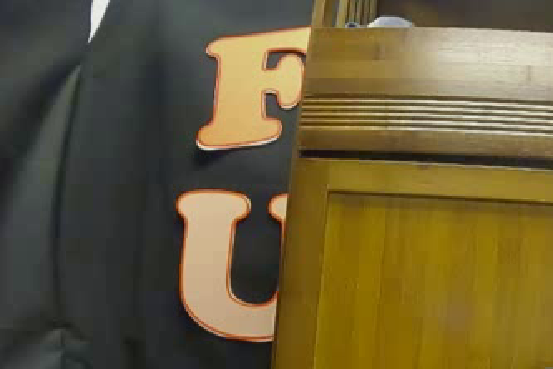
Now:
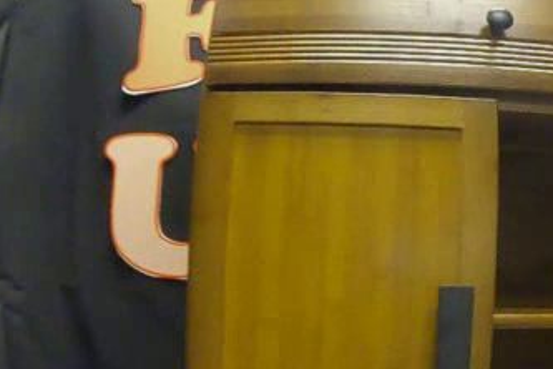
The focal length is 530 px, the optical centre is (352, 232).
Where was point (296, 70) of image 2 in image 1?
[393, 138]
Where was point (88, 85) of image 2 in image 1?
[161, 137]
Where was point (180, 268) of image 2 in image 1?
[254, 333]
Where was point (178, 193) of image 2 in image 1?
[258, 258]
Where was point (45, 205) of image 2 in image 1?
[112, 253]
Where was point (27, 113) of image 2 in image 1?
[96, 160]
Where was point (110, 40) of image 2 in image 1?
[184, 92]
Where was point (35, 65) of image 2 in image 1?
[106, 111]
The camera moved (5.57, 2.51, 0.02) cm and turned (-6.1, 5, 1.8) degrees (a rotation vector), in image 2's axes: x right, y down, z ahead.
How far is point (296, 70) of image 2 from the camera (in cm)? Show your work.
In image 1: (393, 138)
Lens distortion: too large to triangulate
Depth ~ 48.6 cm
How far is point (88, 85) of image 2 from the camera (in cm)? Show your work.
In image 1: (161, 137)
Lens distortion: too large to triangulate
Depth ~ 103.3 cm
